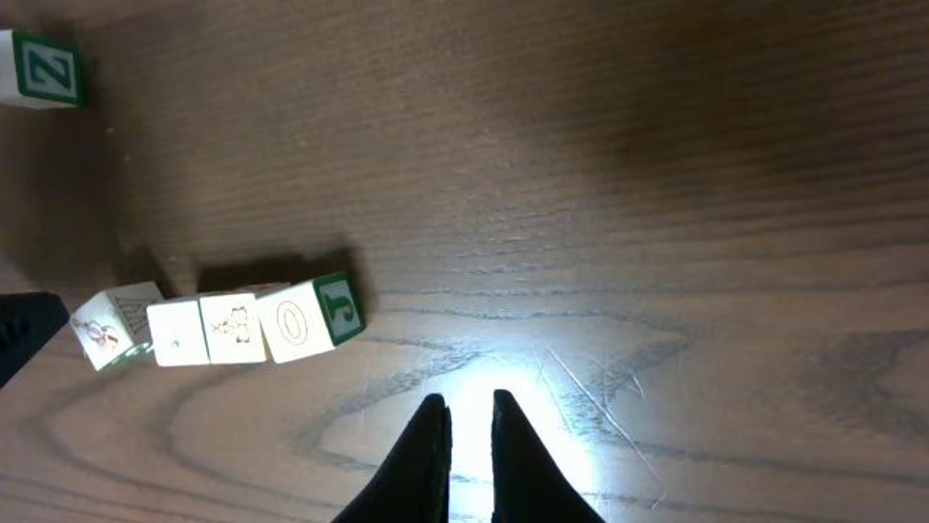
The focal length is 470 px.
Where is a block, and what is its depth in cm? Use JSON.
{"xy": [39, 63], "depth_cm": 22.9}
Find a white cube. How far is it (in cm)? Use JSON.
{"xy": [311, 311], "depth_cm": 19.3}
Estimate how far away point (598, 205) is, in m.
0.187
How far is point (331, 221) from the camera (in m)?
0.219
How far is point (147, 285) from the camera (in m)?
0.244
